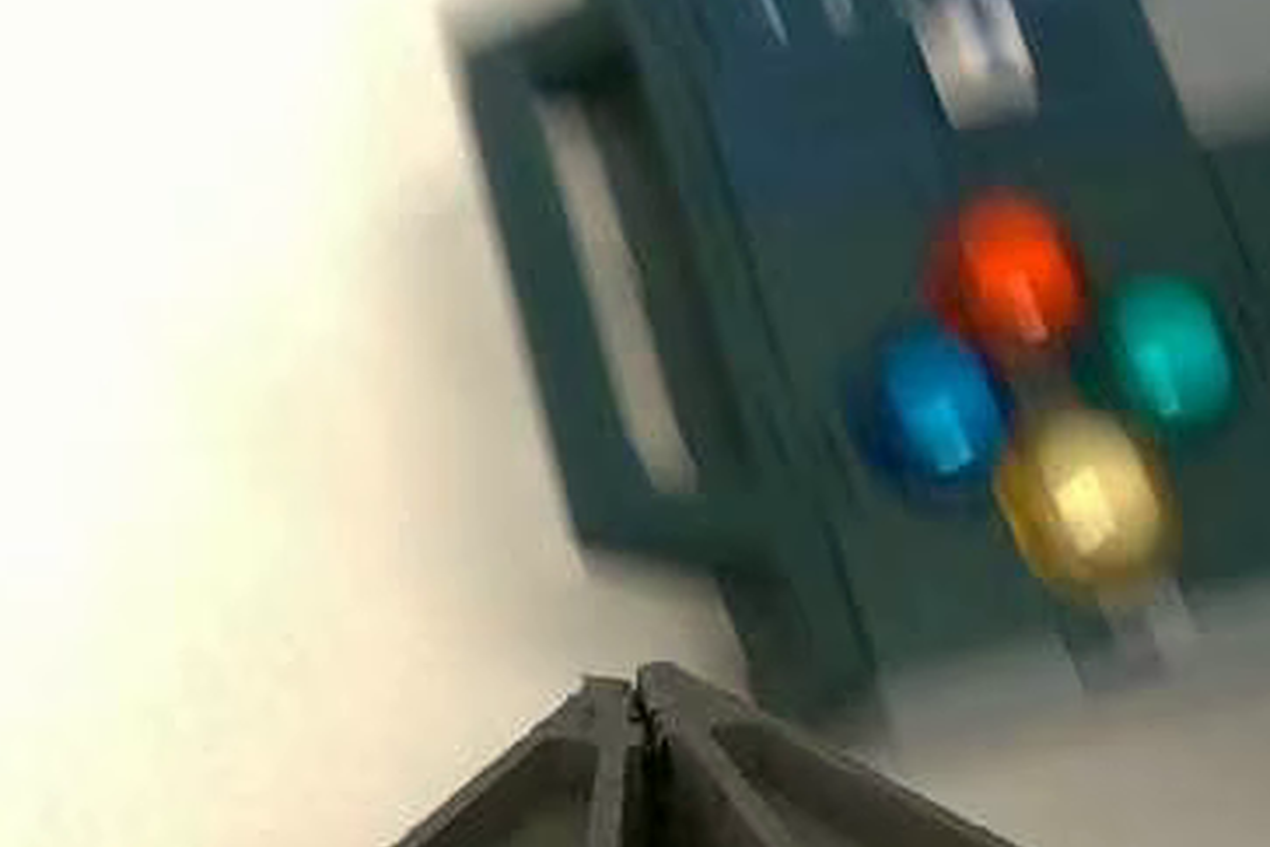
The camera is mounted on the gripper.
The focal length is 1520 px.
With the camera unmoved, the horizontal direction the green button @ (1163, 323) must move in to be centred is left.
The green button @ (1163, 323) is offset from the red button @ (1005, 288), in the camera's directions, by 3.1 centimetres right, 0.7 centimetres down and 0.1 centimetres back.
